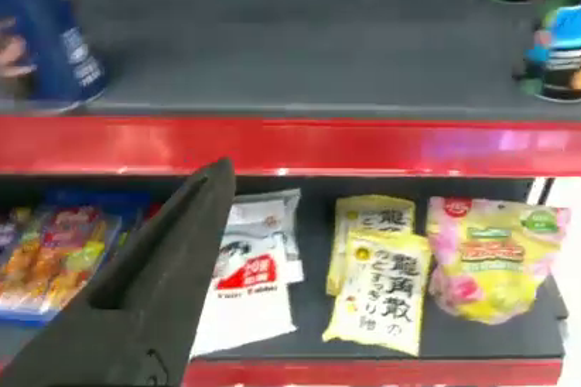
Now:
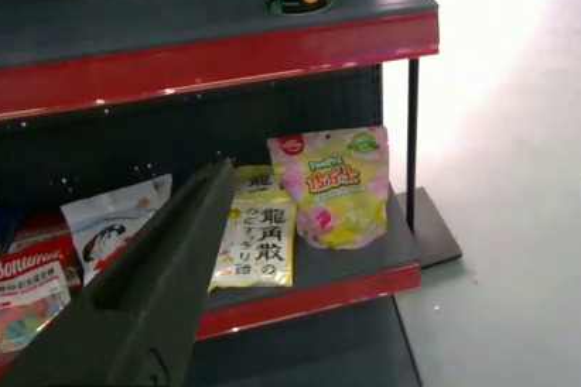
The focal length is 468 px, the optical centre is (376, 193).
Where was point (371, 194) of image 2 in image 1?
[529, 274]
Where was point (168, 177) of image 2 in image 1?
[297, 192]
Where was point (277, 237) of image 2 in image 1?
[407, 293]
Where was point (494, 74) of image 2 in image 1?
out of view
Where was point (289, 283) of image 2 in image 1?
[414, 351]
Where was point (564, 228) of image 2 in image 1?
out of view
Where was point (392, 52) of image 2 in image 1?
out of view
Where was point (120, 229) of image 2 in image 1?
[245, 248]
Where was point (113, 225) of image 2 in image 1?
[239, 241]
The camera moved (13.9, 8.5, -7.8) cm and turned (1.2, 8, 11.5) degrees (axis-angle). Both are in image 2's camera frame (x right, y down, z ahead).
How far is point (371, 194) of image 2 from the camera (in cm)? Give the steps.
Same point in image 1: (529, 274)
Lens distortion: small
Without the rotation = (529, 274) rotated by (-1.2, -8, -11.5) degrees = (474, 256)
Shift in x = 474 - 371 = 103 px
Pixels from centre = 474 - 376 = 98 px
Depth = (focal length * move right - pixels from centre * move ahead) / shift = (468 * 13.9 - 98 * (-7.8)) / 103 = (6505.2 - (-764.4)) / 103 = 7269.6 / 103 = 70.6 cm
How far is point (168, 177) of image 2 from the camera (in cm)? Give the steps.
Same point in image 1: (297, 192)
Lens distortion: small
Without the rotation = (297, 192) rotated by (-1.2, -8, -11.5) degrees = (231, 225)
Shift in x = 231 - 168 = 63 px
Pixels from centre = 231 - 376 = -145 px
Depth = (focal length * move right - pixels from centre * move ahead) / shift = (468 * 13.9 - (-145) * (-7.8)) / 63 = (6505.2 - 1131) / 63 = 5374.2 / 63 = 85.3 cm
